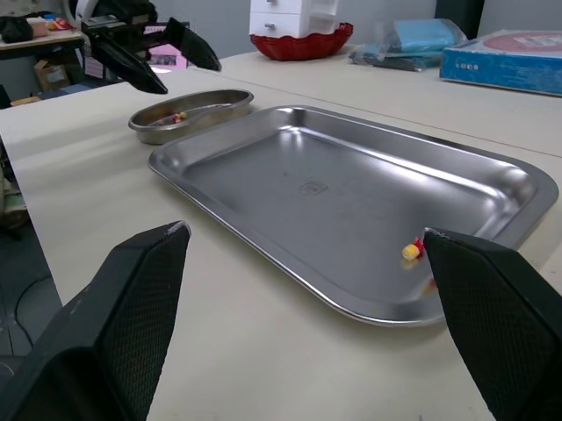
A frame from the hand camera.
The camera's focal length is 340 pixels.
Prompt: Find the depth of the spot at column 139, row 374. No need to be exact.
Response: 7 cm.

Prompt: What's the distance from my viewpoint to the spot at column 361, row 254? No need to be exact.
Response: 22 cm.

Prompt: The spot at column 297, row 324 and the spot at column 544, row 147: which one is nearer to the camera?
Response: The spot at column 297, row 324.

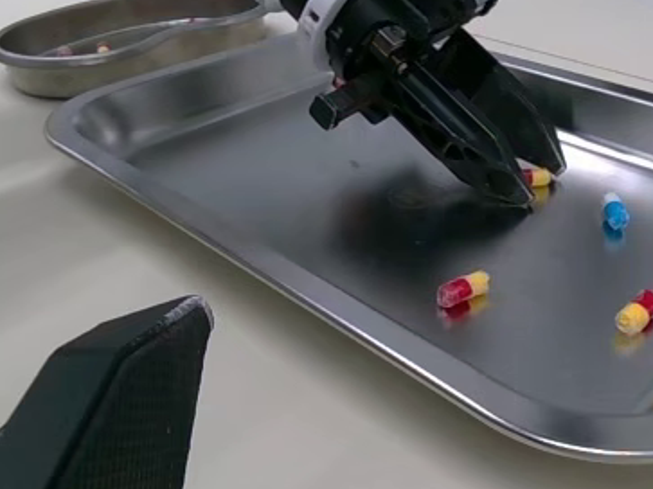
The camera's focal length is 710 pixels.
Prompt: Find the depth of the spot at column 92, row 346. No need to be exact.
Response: 8 cm.

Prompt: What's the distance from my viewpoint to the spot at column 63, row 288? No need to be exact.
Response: 25 cm.

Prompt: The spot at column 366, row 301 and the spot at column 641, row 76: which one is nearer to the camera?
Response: The spot at column 366, row 301.

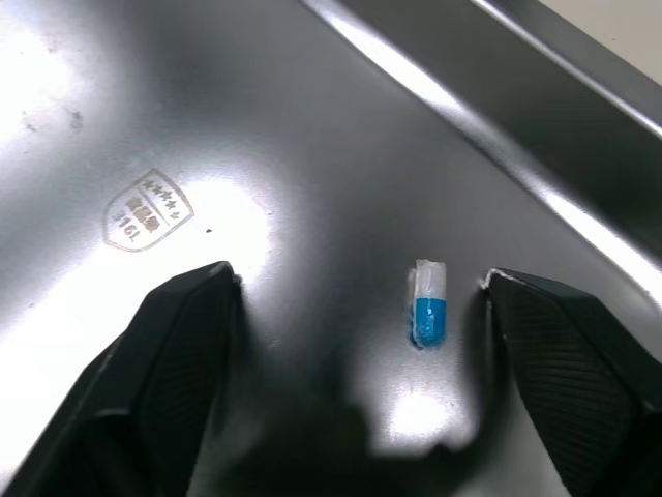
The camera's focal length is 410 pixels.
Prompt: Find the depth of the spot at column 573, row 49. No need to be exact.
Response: 10 cm.

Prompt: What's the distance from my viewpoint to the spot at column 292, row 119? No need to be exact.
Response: 12 cm.

